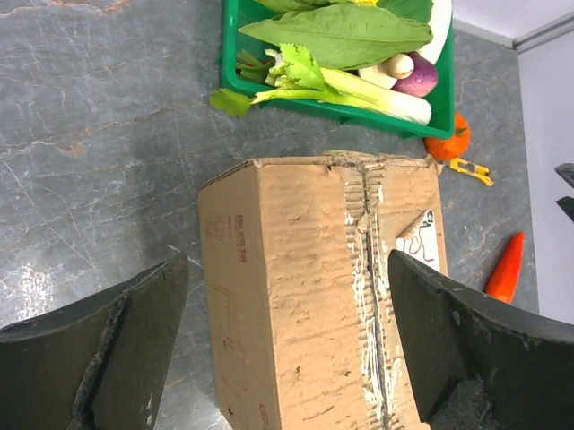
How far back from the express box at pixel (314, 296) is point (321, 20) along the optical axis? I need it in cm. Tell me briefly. The front-to-back separation from the express box at pixel (314, 296) back to point (321, 20) is 11.5 cm.
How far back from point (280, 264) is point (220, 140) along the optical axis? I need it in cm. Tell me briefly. The front-to-back separation from point (280, 264) back to point (220, 140) is 17.9 cm.
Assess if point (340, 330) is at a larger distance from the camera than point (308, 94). no
